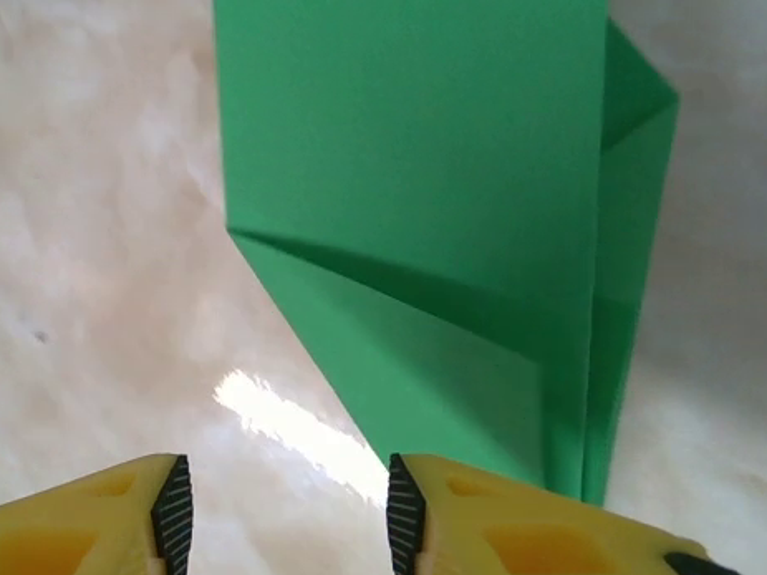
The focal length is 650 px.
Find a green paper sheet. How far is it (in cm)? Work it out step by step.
Location: (419, 116)
Edges: (224, 169), (666, 169)
Apparent size = 666 − 224 = 442 px
Actual size ≈ 10.3 cm
Distance from the camera = focal length × actual size ÷ apparent size = 650 × 10.3 ÷ 442 = 15.1 cm
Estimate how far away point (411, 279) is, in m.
0.150
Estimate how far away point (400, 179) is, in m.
0.150
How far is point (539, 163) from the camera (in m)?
0.134
